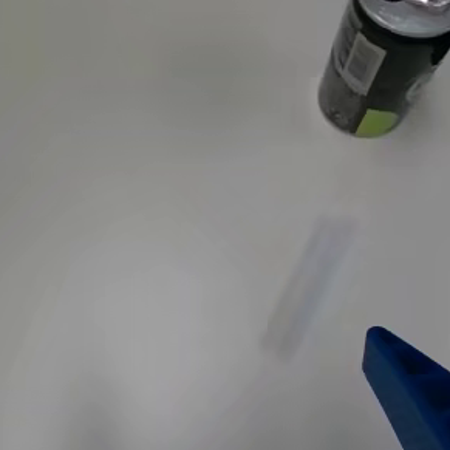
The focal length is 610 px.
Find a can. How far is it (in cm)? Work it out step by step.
Pixel: (402, 13)
Edges: (347, 7), (436, 65)
Size in pixels = sqrt((436 - 347)^2 + (65 - 7)^2) = 106 px
Physical size: about 5.0 cm
Depth = focal length * physical size / size in pixels = 610 * 5.0 / 106 = 28.8 cm
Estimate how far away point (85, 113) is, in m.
0.381
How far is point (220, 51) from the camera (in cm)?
38.8
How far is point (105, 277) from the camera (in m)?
0.342
